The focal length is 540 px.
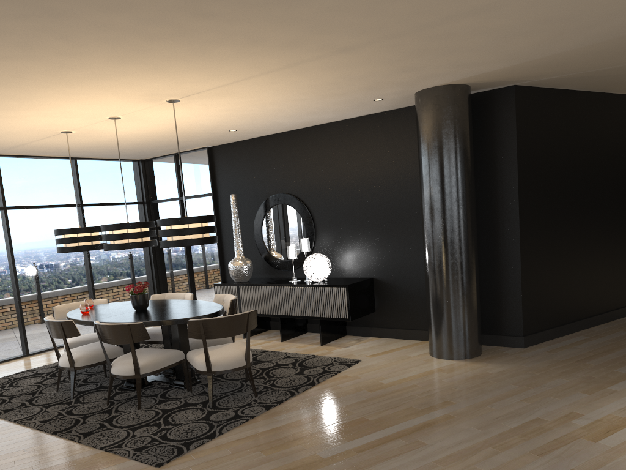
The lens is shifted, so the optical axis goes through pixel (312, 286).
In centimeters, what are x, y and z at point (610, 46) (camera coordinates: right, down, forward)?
(238, -192, 432)

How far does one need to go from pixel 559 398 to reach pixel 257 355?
3338mm

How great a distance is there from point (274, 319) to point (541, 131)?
13.9ft

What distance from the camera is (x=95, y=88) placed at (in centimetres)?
429

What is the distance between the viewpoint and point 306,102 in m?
5.49

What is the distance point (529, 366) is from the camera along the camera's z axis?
5.17 meters

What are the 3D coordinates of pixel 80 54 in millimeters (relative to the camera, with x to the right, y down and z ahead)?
(-1490, -1485, 3457)

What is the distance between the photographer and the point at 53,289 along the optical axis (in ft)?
25.5

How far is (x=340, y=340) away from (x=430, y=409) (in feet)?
8.68

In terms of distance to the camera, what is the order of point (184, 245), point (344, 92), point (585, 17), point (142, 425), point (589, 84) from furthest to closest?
point (589, 84) → point (344, 92) → point (184, 245) → point (142, 425) → point (585, 17)

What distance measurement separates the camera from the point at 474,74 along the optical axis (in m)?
4.91

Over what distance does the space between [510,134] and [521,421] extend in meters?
3.08

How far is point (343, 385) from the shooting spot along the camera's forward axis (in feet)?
16.6

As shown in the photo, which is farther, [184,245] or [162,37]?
[184,245]

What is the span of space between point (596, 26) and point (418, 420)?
121 inches

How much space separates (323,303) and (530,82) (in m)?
3.25

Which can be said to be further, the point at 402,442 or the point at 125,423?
the point at 125,423

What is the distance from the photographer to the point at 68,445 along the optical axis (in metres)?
4.16

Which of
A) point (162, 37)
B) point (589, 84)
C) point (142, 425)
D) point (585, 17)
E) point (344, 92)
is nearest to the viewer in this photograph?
point (162, 37)

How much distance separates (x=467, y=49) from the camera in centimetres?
408

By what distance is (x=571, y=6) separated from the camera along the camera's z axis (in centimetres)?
332

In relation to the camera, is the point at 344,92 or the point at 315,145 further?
the point at 315,145

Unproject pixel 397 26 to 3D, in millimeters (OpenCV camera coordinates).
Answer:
(532, -1648, 3414)
